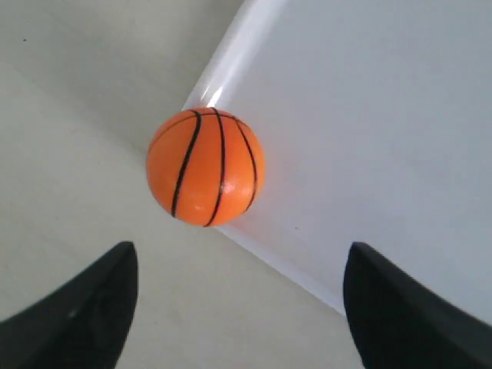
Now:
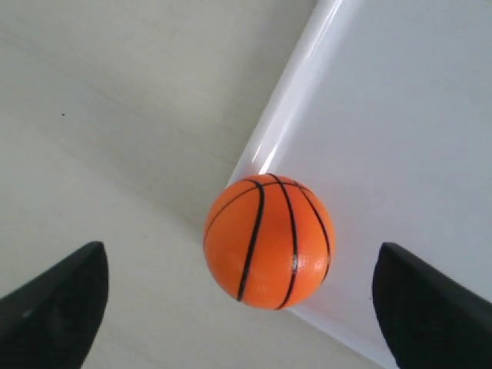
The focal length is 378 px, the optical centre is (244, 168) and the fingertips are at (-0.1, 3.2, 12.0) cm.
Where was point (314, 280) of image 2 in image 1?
[241, 204]
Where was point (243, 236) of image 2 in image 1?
[178, 158]
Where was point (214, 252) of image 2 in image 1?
[153, 171]
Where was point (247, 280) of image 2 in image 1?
[179, 198]
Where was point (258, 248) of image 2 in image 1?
[190, 170]
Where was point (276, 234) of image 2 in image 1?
[207, 158]
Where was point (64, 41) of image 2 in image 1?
out of view
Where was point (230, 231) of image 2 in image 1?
[167, 153]
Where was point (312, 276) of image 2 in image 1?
[238, 199]
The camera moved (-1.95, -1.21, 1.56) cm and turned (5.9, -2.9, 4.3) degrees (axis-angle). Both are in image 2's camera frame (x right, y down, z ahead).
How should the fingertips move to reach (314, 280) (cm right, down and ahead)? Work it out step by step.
Same point in image 1: (241, 204)
Lens distortion: small
With the camera's turn undone = (241, 204) rotated by (-5.9, 2.9, -4.3) degrees = (264, 243)
Shift in x = 264 - 314 = -50 px
Pixels from centre = 264 - 244 = 20 px
Depth = (focal length * move right - pixels from centre * move ahead) / shift = (378 * (-1.95) - 20 * 1.56) / (-50) = (-737.1 - 31.2) / (-50) = -768.3 / (-50) = 15.4 cm
Right of the camera = (x - centre x) * depth / focal length = (314 - 244) * 15.4 / 378 = 2.9 cm
Down from the camera = (y - centre y) * depth / focal length = (280 - 168) * 15.4 / 378 = 4.6 cm
Offset = (right, down, depth) - fingertips = (2.9, 4.6, 15.4) - (-0.1, 3.2, 12.0) = (3.0, 1.4, 3.4) cm
If I closed now, would that point be between the fingertips? no
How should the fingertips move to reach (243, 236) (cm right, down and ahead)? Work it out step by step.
Same point in image 1: (178, 158)
Lens distortion: small
With the camera's turn undone = (178, 158) rotated by (-5.9, 2.9, -4.3) degrees = (198, 201)
Shift in x = 198 - 243 = -45 px
Pixels from centre = 198 - 244 = -46 px
Depth = (focal length * move right - pixels from centre * move ahead) / shift = (378 * (-1.95) - (-46) * 1.56) / (-45) = (-737.1 - (-71.76)) / (-45) = -665.34 / (-45) = 14.8 cm
Right of the camera = (x - centre x) * depth / focal length = (243 - 244) * 14.8 / 378 = 0.0 cm
Down from the camera = (y - centre y) * depth / focal length = (236 - 168) * 14.8 / 378 = 2.7 cm
Offset = (right, down, depth) - fingertips = (0.0, 2.7, 14.8) - (-0.1, 3.2, 12.0) = (0.1, -0.5, 2.8) cm
If I closed now, would that point be between the fingertips? no
